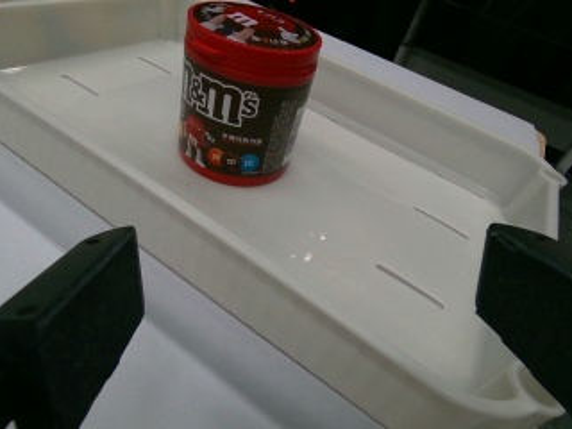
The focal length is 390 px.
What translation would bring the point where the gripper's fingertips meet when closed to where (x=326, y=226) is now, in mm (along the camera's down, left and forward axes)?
(0, -15, 94)

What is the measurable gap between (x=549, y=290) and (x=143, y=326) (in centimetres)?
12.6

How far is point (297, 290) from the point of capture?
123 millimetres

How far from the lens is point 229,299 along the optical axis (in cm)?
14.8

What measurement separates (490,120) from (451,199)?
191 millimetres

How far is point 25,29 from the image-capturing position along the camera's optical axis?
0.236 m

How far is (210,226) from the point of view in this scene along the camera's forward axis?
131mm

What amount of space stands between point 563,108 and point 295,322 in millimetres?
1767

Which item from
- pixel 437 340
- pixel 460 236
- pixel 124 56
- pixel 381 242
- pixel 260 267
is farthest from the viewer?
pixel 124 56

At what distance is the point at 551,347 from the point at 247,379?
96 millimetres

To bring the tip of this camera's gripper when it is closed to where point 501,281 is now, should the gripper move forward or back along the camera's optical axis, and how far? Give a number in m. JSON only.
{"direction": "back", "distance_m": 0.027}

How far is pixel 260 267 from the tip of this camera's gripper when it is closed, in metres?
0.022

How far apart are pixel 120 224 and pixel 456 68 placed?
1664 millimetres

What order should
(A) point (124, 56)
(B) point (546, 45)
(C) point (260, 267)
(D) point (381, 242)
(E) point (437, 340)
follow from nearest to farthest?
(C) point (260, 267) < (E) point (437, 340) < (D) point (381, 242) < (A) point (124, 56) < (B) point (546, 45)

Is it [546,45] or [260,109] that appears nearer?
[260,109]

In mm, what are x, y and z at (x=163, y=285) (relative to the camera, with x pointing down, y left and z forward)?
(29, 50, 157)

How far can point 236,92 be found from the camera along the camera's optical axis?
172 mm

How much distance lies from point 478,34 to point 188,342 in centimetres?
171.8

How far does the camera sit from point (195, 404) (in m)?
0.127

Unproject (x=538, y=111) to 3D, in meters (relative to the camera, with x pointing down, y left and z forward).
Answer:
(-0.391, -0.961, 1.492)

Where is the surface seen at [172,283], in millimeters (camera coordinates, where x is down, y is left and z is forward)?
(28, 47, 159)

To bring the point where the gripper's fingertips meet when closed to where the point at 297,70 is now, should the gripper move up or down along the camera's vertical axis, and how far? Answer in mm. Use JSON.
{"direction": "up", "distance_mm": 71}

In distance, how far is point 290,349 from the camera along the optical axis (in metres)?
0.143

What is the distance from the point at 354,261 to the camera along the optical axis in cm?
19.2

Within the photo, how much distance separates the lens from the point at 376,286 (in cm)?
18.4

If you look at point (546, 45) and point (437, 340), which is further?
point (546, 45)

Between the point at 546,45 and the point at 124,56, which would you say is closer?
the point at 124,56
